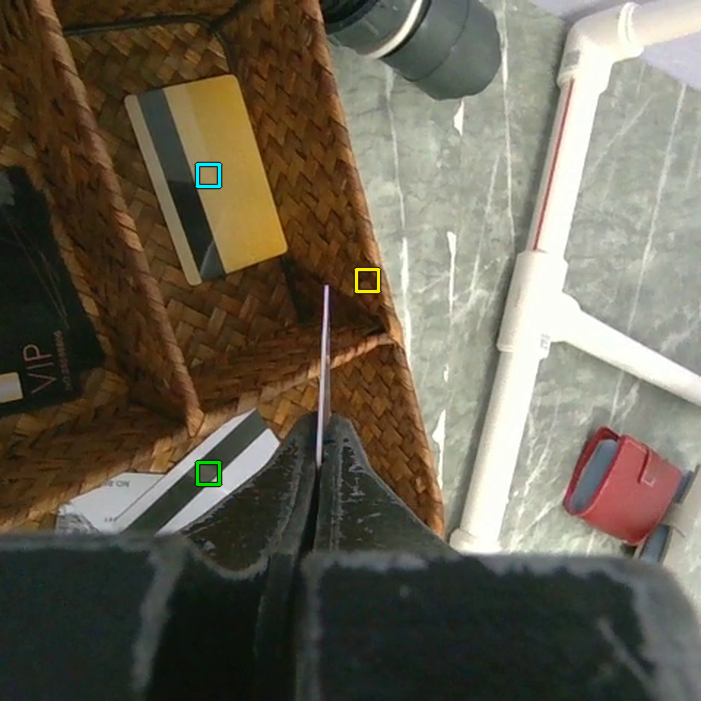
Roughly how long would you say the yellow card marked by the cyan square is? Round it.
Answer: 9 centimeters
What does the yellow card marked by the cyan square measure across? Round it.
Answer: 5 centimeters
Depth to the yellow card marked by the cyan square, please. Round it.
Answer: 29 centimeters
